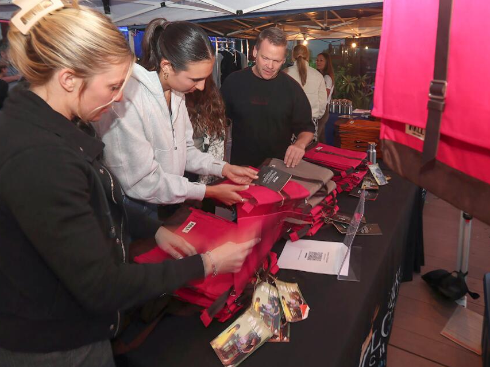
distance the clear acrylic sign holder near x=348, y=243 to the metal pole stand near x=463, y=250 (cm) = 103.1
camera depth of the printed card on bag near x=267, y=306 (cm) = 89.4
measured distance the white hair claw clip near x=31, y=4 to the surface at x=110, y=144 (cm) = 47.6
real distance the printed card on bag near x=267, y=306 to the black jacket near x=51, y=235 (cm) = 48.4
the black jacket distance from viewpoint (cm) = 62.5
